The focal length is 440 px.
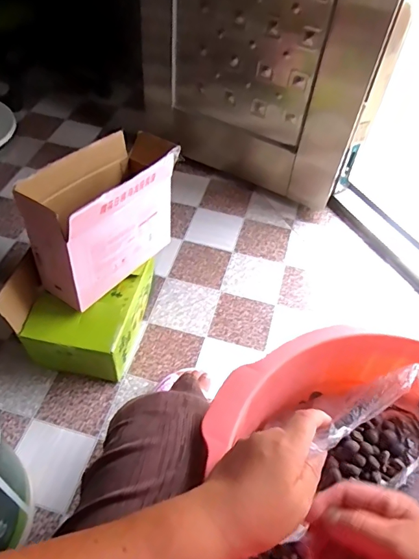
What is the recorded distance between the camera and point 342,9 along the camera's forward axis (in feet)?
2.951

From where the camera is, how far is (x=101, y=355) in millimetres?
851

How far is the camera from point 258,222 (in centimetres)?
124.8

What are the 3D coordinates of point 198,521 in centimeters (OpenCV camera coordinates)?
(-0.8, 16.7, 30.7)

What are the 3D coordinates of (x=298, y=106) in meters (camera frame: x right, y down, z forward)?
(0.217, -0.422, 1.081)

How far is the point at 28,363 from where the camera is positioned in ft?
3.020

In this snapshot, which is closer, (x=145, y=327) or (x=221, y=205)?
(x=145, y=327)

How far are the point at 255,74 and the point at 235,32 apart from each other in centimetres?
10.6

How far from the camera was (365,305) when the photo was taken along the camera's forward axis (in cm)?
108.0

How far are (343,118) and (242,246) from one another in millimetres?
395

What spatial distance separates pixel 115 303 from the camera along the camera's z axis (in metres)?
0.892

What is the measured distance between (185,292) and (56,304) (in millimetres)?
320

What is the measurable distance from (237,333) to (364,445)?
1.827 feet

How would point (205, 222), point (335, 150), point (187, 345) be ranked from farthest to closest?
point (205, 222) → point (335, 150) → point (187, 345)

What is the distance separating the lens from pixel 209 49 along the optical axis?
3.652ft

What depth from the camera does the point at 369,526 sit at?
1.062 ft

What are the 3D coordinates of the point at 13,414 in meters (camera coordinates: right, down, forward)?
(-0.378, 0.260, 0.855)

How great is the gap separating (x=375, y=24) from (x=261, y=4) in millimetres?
253

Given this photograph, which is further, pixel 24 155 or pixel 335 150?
pixel 24 155

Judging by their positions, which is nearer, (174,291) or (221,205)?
(174,291)

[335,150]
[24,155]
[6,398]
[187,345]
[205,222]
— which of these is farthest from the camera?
[24,155]

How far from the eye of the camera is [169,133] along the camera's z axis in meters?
1.361

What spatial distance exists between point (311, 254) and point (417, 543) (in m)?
0.930
